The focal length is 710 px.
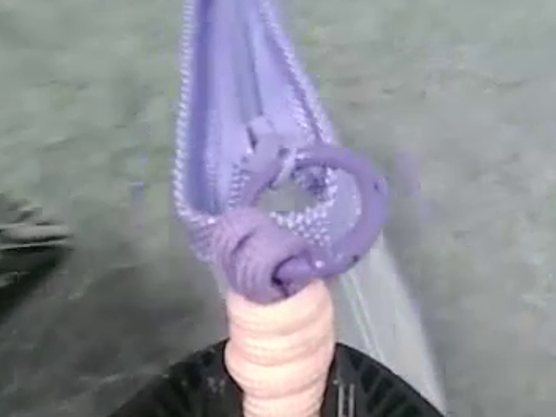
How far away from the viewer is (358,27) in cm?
35.7

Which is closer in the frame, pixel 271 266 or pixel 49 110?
pixel 271 266

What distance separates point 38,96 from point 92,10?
0.157 feet

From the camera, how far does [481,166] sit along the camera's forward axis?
1.196 ft

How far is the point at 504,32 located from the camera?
1.244ft

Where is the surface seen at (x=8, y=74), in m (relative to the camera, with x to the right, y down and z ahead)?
(-0.113, -0.056, 0.310)

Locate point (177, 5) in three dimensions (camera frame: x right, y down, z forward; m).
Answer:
(-0.046, -0.094, 0.338)

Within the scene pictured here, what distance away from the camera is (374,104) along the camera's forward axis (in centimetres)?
35.1

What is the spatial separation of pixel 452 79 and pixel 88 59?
17.8 cm

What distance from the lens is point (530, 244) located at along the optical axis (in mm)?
366

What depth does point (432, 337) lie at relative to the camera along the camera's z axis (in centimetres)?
34.3

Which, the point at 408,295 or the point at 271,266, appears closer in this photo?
the point at 271,266

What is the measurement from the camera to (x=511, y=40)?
0.379m

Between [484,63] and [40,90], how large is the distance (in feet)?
0.718

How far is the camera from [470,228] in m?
0.358

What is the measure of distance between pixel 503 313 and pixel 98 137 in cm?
21.4

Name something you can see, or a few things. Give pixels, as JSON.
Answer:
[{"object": "purple pouch", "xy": [238, 106]}]
